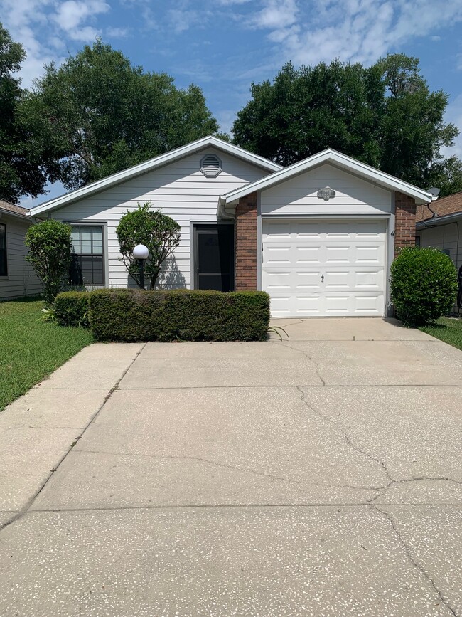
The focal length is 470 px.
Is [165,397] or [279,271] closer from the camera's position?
[165,397]

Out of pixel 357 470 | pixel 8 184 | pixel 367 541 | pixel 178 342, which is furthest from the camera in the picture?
pixel 8 184

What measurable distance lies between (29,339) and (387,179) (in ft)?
27.2

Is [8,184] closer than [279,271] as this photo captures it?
No

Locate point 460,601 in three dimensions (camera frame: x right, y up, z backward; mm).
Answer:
(1126, -1438, -2293)

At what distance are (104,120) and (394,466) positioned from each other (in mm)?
26186

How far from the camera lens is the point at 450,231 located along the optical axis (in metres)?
13.2

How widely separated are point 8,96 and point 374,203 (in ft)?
75.2

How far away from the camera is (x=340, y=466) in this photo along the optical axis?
3805 mm

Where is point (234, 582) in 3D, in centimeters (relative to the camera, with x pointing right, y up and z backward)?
(2, -142, -243)

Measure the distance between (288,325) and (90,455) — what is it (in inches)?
271

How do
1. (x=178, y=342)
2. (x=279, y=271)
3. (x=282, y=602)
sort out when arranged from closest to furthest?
(x=282, y=602) < (x=178, y=342) < (x=279, y=271)

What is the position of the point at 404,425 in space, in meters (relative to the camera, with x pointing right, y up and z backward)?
(1.73, -1.18, -4.68)

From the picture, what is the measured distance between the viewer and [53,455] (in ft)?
13.2

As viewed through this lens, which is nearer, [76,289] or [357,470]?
[357,470]

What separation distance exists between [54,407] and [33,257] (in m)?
7.20

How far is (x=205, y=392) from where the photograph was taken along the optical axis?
5.81m

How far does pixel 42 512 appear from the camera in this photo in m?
3.13

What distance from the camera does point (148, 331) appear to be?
8852 millimetres

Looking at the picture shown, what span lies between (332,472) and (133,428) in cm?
200

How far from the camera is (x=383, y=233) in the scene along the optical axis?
36.4 ft

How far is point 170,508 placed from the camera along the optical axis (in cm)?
317

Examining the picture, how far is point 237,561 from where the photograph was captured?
2600mm
